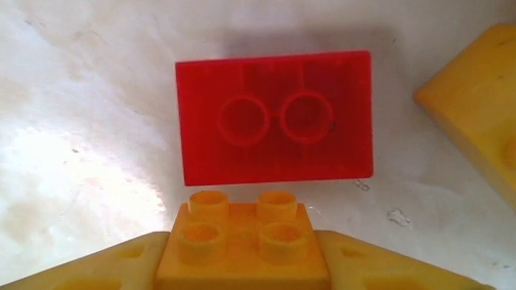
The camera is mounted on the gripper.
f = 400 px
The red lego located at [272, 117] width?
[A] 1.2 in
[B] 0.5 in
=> A
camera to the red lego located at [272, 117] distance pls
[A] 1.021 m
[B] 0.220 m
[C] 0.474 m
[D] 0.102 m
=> D
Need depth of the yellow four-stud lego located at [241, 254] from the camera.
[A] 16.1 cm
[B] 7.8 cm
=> B
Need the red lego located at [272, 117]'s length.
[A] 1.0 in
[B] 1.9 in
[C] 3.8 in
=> B
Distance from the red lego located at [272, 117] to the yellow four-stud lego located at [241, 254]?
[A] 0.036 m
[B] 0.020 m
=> A
